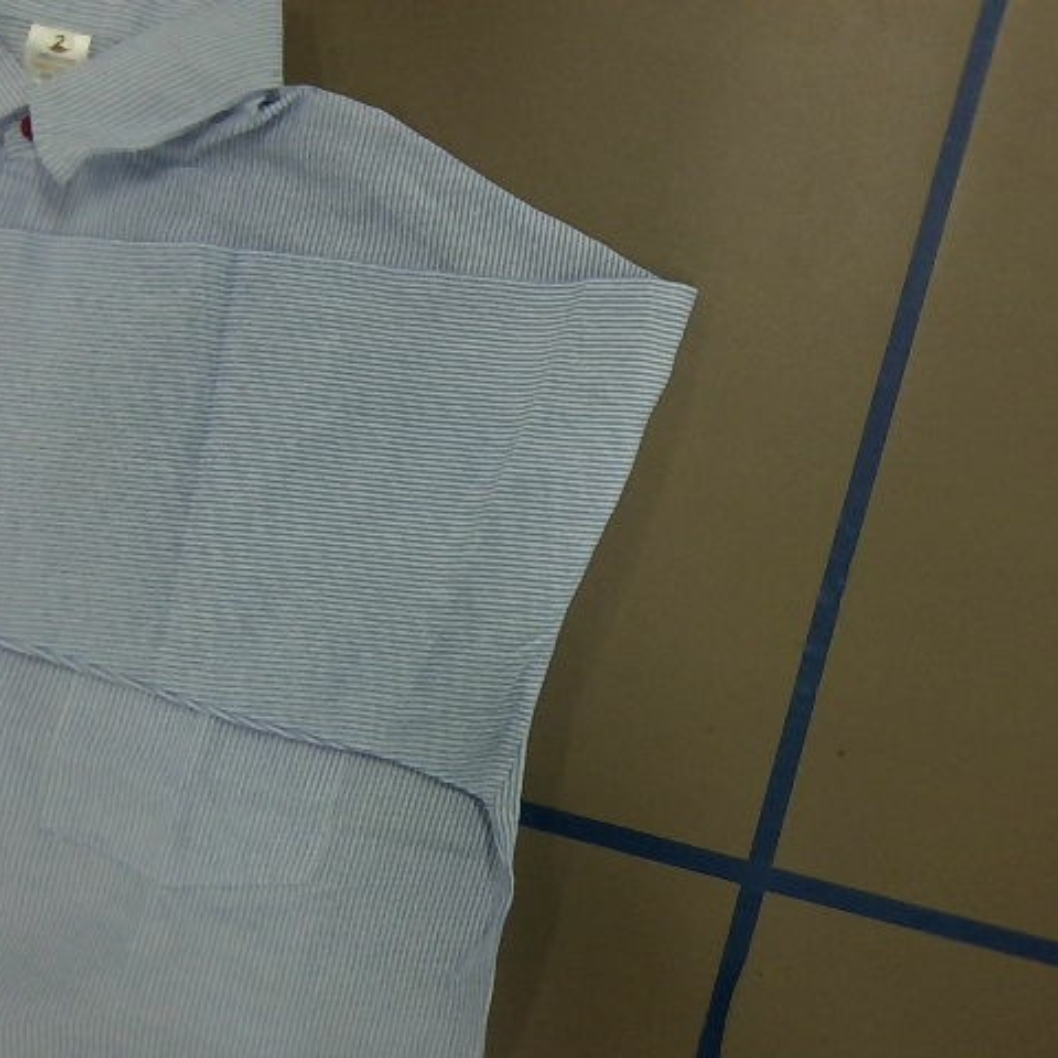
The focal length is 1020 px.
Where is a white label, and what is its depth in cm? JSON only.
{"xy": [56, 49], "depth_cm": 42.0}
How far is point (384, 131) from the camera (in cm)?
42.1
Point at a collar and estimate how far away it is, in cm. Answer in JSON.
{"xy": [168, 71], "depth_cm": 40.7}
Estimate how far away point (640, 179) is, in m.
0.428
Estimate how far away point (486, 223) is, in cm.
42.4
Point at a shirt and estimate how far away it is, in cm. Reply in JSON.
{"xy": [256, 408], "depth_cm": 41.3}
